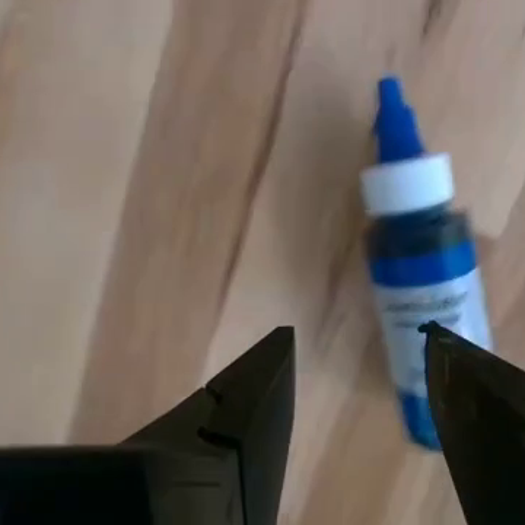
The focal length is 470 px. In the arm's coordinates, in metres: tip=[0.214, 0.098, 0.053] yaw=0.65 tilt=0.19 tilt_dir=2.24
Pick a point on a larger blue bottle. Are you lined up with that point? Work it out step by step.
Larger blue bottle: pixel (422, 277)
Going straight down, the gripper lands at: (350, 285)
Gap right in the picture ≈ 0.019 m
Gap up in the picture ≈ 0.008 m
Picture right, in the arm's axes = (cos(yaw), sin(yaw)) = (cos(0.65), sin(0.65)) = (0.796, 0.605)
Picture up, in the arm's axes = (-sin(yaw), cos(yaw)) = (-0.605, 0.796)
Move = gap right * picture right + gap up * picture up = 0.019 * (0.796, 0.605) + 0.008 * (-0.605, 0.796) = (0.010, 0.018) m
Target = tip + move = (0.214, 0.098) + (0.010, 0.018) = (0.224, 0.116) m
Distance to move = sqrt(0.010^2 + 0.018^2) = 0.021 m
Lined up (within 0.02 m)? 0.021 >= 0.02, so no
